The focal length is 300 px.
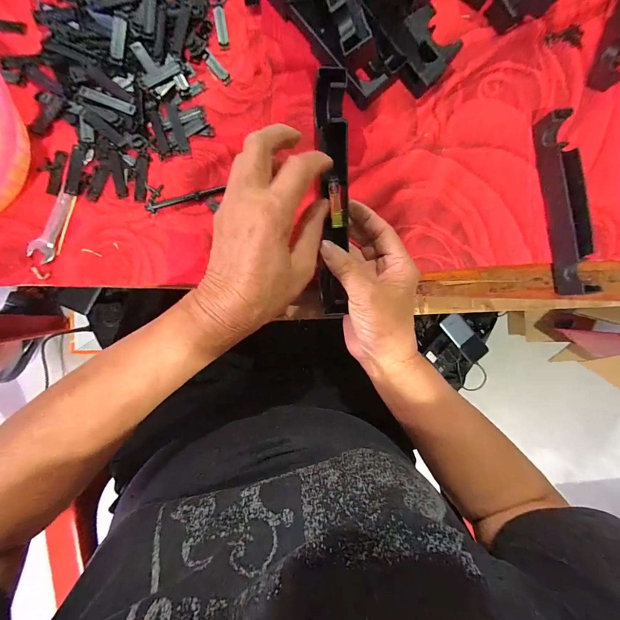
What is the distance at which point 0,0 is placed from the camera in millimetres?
275

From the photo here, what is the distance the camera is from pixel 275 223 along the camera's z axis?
0.194 meters

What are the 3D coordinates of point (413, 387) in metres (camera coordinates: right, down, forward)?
(0.089, 0.066, 0.256)

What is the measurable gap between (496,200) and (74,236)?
1.434ft

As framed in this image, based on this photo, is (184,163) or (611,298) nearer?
(184,163)

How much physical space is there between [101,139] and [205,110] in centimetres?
10.2

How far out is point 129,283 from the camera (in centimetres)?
29.1

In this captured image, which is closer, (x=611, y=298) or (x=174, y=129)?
(x=174, y=129)

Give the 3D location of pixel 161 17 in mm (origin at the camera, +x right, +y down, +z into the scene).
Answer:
(-138, -273, 280)

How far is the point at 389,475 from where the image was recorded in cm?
23.0

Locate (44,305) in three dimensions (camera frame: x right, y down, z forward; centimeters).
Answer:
(-66.6, -1.1, 75.2)

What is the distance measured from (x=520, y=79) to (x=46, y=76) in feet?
1.598

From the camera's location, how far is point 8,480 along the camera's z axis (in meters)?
0.174

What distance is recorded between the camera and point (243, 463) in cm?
25.8

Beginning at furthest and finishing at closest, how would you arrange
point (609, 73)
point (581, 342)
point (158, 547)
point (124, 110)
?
1. point (581, 342)
2. point (609, 73)
3. point (124, 110)
4. point (158, 547)

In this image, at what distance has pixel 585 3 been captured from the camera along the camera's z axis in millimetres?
344

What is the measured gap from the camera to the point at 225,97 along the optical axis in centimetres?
30.2

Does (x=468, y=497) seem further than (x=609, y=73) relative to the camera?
No

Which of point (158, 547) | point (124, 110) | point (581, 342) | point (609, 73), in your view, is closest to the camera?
point (158, 547)

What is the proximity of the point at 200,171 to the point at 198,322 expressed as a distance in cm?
17.5

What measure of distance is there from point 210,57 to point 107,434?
0.348 metres

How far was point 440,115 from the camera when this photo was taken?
0.325 meters
